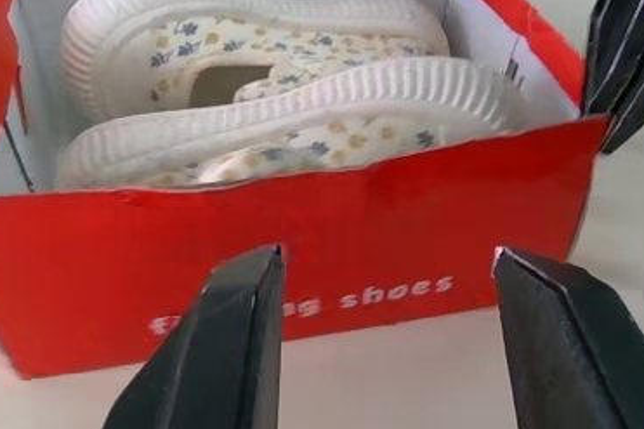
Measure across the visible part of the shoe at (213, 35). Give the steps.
Actual span ≈ 14.0 cm
Opposite edges: (61, 58), (421, 4)
Span in pixels = √((421 − 61)² + (58 − 4)²) = 364 px
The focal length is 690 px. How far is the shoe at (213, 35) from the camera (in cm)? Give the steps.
Distance = focal length × actual span / span in pixels = 690 × 14.0 / 364 = 26.5 cm
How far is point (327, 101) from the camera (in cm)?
20.8
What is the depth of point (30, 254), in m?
0.173
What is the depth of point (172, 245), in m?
0.181
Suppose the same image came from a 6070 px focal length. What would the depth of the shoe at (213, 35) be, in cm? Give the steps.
Distance = focal length × actual span / span in pixels = 6070 × 14.0 / 364 = 233.5 cm
